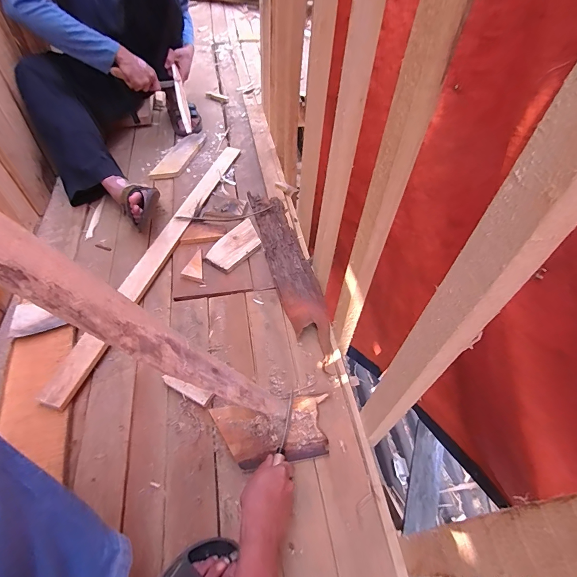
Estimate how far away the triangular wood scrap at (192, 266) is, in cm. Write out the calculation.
Edge pixels: (199, 249), (200, 283)
Real size ≈ 8.8 cm
Size in the image = √((200 - 199)² + (283 - 249)²) = 34 px
Focal length ≈ 350 px
Distance = focal length · real size / size in the image = 350 · 8.8 / 34 = 90.6 cm
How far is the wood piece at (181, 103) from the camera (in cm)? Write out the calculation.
Edge pixels: (173, 64), (190, 133)
Real size ≈ 23.5 cm
Size in the image = √((190 - 173)² + (133 - 64)²) = 71 px
Distance = focal length · real size / size in the image = 350 · 23.5 / 71 = 115.8 cm
